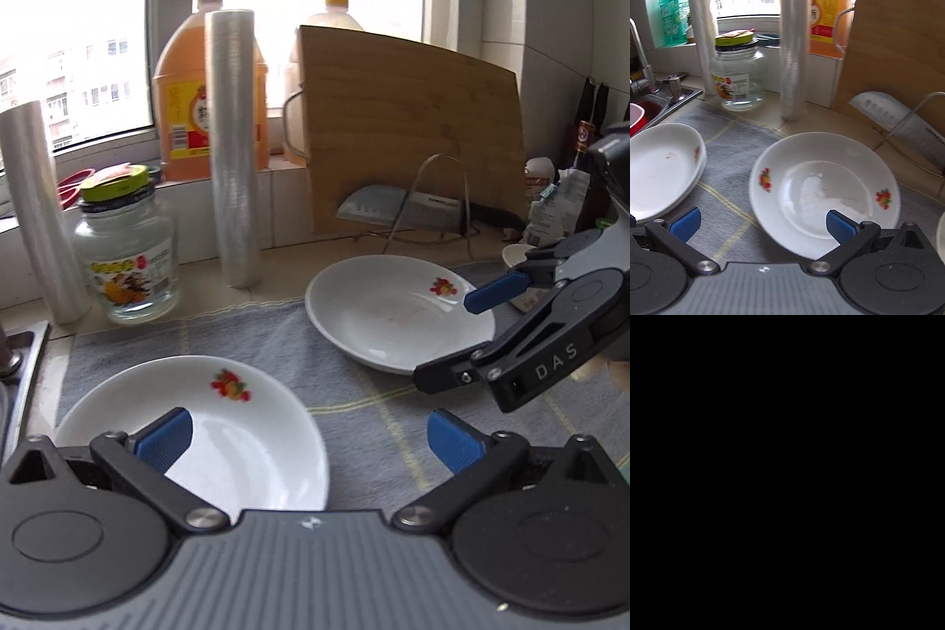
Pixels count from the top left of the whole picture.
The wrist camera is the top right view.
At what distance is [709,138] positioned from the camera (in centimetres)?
31.4

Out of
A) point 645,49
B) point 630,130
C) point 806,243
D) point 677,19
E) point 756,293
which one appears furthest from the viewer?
point 645,49

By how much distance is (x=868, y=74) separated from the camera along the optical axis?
241 millimetres

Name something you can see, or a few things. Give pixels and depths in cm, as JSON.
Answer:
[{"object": "single flowered plate", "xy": [822, 192], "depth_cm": 24.5}, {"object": "grey mat", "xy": [728, 168], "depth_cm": 26.2}]

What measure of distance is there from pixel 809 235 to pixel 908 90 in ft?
0.760

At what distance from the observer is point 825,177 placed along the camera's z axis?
10.22 inches

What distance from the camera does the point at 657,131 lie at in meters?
0.276

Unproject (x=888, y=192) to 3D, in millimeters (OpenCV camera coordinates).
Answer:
(131, 43, 221)

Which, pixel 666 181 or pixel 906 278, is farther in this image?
pixel 666 181

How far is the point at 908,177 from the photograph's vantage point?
0.887ft

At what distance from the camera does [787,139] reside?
26.9 cm

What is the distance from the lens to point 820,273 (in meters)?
0.053

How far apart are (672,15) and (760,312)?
0.747 m

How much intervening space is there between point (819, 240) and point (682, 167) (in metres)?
0.220

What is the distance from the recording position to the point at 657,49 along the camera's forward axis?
1.735 feet

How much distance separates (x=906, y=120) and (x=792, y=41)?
0.201m

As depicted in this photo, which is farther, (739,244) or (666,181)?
(666,181)

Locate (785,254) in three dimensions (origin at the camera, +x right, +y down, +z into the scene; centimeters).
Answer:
(0.0, 10.4, 19.1)
